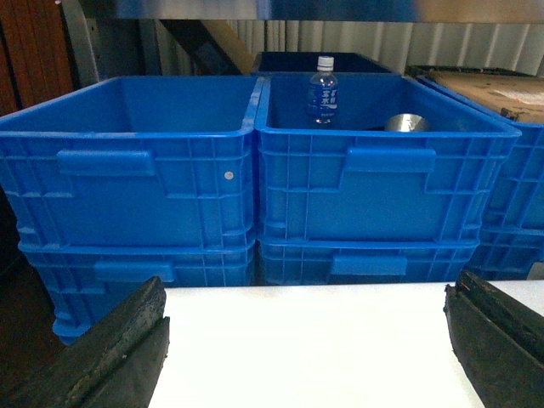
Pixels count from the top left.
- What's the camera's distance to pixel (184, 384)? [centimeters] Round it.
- About 35 cm from the camera.
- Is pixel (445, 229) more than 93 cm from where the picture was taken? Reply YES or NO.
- NO
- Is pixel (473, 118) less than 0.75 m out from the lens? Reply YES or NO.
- YES
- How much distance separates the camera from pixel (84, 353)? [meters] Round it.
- The depth is 0.07 m.
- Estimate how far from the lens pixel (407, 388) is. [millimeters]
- It's about 342 mm away.
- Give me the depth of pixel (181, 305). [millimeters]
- 435 mm.
